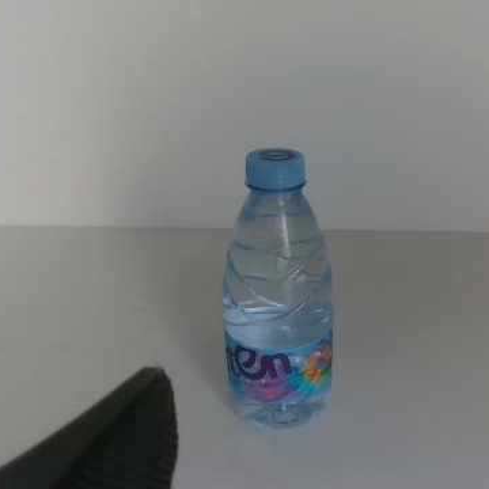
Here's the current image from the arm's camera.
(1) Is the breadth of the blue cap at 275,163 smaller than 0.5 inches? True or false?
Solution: False
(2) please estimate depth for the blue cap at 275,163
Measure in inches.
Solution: That's 12.6 inches.
